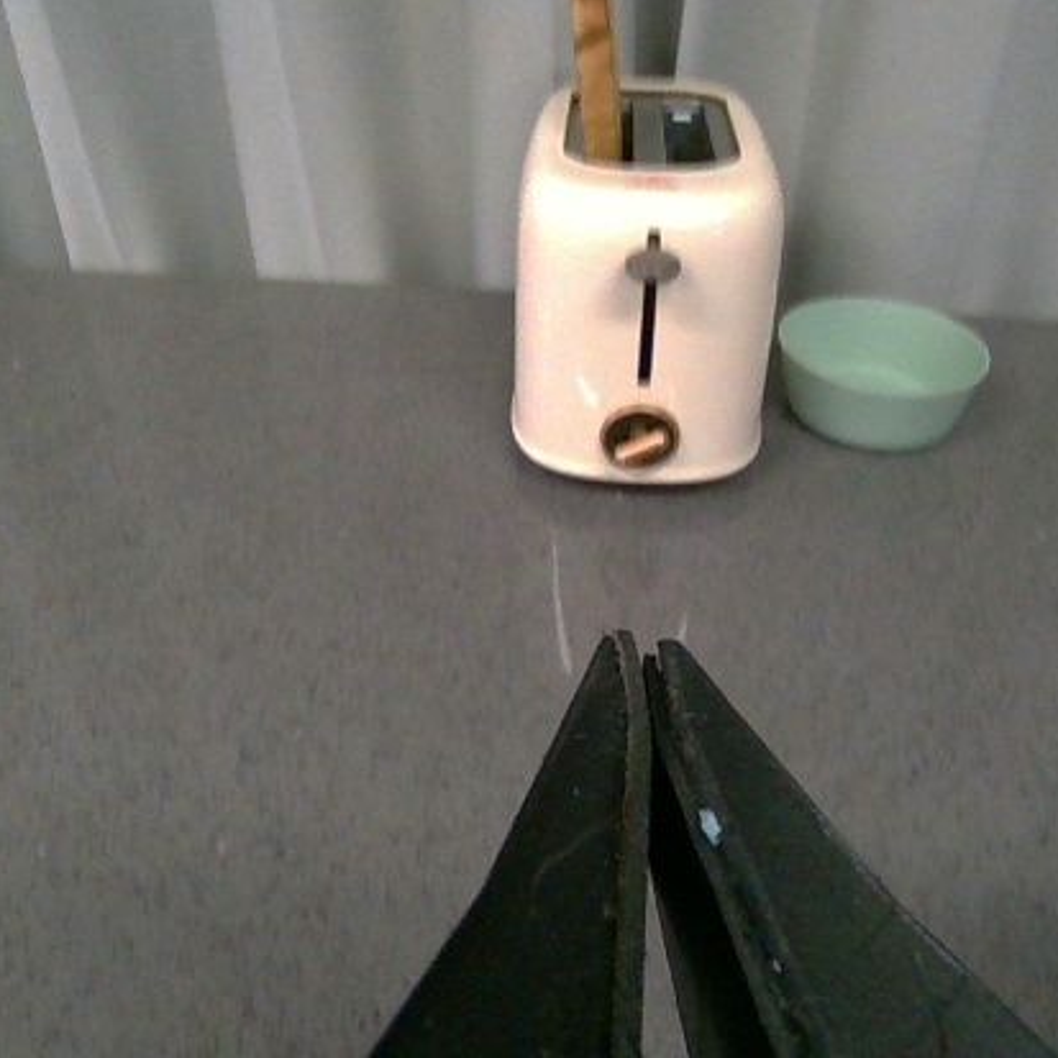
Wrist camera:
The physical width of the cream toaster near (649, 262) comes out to 122 millimetres.
